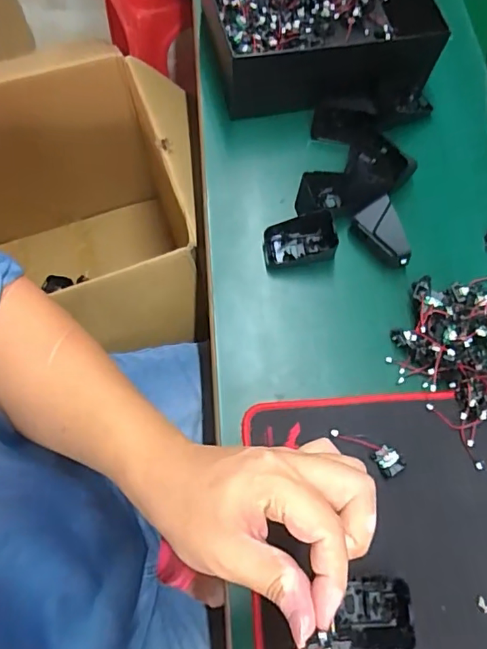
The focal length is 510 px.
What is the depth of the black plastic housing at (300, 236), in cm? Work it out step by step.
Edges: (263, 252), (337, 235)
Actual span: about 7.5 cm
Apparent span = sqrt((337 - 263)^2 + (252 - 235)^2) = 76 px
Distance = focal length * actual span / apparent span = 510 * 7.5 / 76 = 50.3 cm
